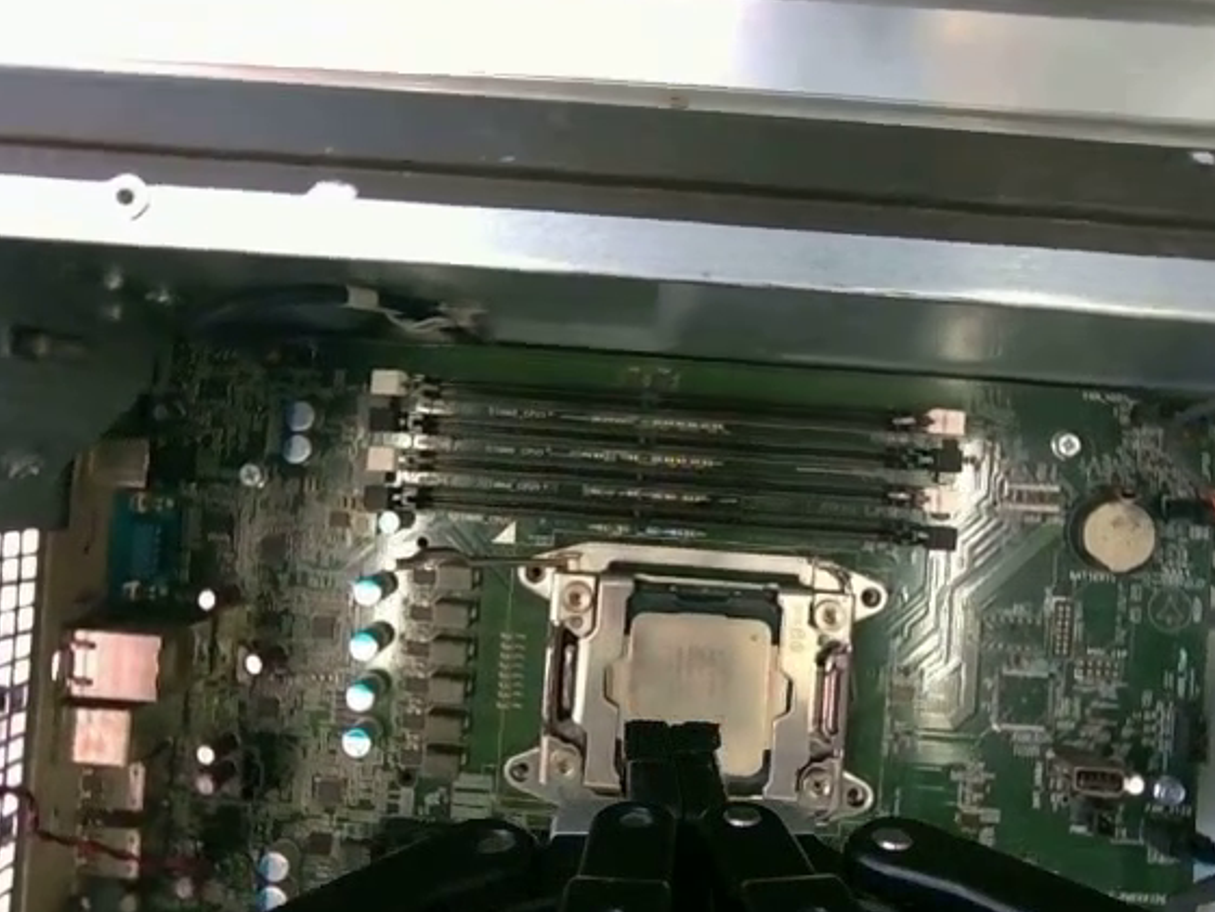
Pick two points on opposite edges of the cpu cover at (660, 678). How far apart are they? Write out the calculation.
True span ≈ 8.3 cm
Opposite edges: (546, 671), (849, 691)
Span in pixels = √((849 − 546)² + (691 − 671)²) = 304 px
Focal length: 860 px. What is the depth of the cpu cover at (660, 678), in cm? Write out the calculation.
Depth = focal length × true span / span in pixels = 860 × 8.3 / 304 = 23.5 cm
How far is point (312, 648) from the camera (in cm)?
24.1
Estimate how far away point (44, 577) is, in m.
0.21
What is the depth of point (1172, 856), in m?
0.24
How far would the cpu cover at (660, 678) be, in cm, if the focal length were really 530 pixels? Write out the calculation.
Depth = focal length × true span / span in pixels = 530 × 8.3 / 304 = 14.5 cm
